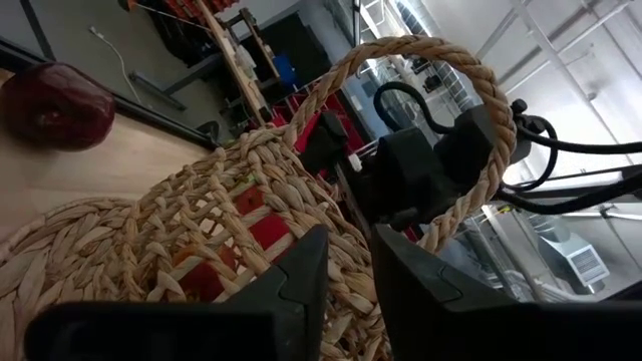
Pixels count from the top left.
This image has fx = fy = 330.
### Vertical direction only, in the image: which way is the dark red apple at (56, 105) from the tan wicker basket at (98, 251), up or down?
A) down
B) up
B)

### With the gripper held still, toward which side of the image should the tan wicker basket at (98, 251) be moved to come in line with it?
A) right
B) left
A)

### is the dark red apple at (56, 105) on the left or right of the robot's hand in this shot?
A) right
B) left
B)

